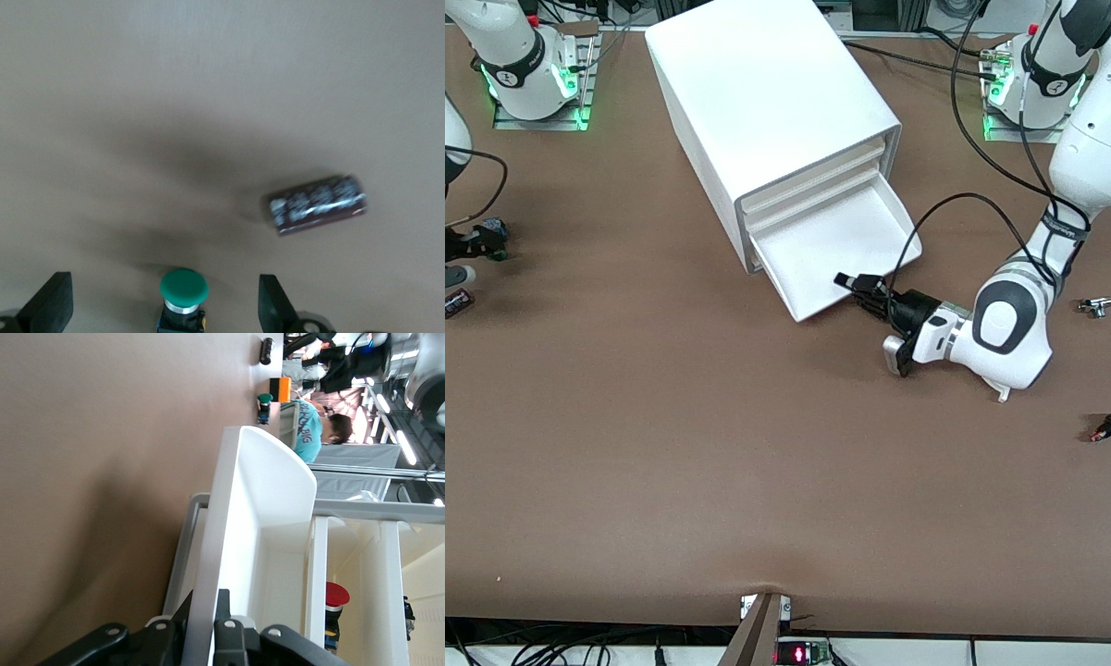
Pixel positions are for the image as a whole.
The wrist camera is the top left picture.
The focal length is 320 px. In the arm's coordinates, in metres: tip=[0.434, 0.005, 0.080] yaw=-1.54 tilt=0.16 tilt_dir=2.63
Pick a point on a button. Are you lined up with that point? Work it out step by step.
Button: pixel (182, 293)
Going straight down, the gripper lands at: (183, 214)
Offset right in the picture ≈ 0.001 m
Offset up in the picture ≈ -0.054 m
Picture right, in the arm's axes = (cos(yaw), sin(yaw)) = (cos(-1.54), sin(-1.54)) = (0.031, -1.000)
Picture up, in the arm's axes = (-sin(yaw), cos(yaw)) = (1.000, 0.031)
Move = offset right * picture right + offset up * picture up = 0.001 * (0.031, -1.000) + (-0.054) * (1.000, 0.031) = (-0.054, -0.003) m
Target = tip + move = (0.434, 0.005) + (-0.054, -0.003) = (0.380, 0.002) m
Distance to move = sqrt((-0.054)^2 + (-0.003)^2) = 0.054 m
Lined up (within 0.02 m)? 0.054 >= 0.02, so no
